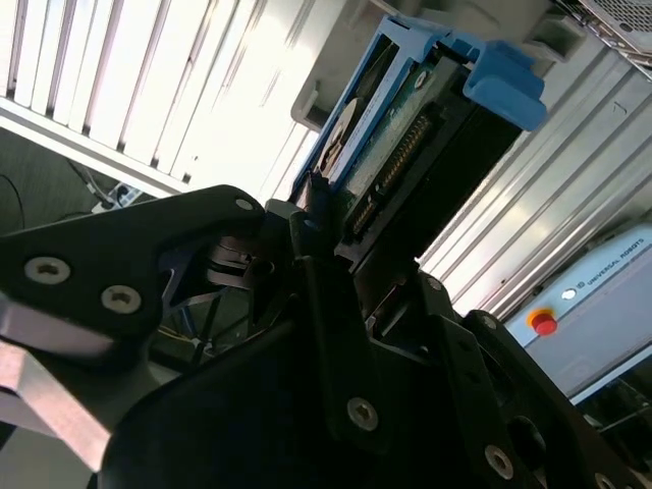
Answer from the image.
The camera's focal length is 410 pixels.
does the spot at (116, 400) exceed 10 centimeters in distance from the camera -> No.
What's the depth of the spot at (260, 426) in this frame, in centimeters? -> Approximately 6.3 centimeters.
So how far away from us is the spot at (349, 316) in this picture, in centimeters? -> Approximately 8.5 centimeters.
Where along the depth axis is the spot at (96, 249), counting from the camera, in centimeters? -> Approximately 7.5 centimeters.
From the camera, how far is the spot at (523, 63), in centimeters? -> Approximately 9.7 centimeters.
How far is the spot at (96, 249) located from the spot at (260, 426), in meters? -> Approximately 0.045 meters.
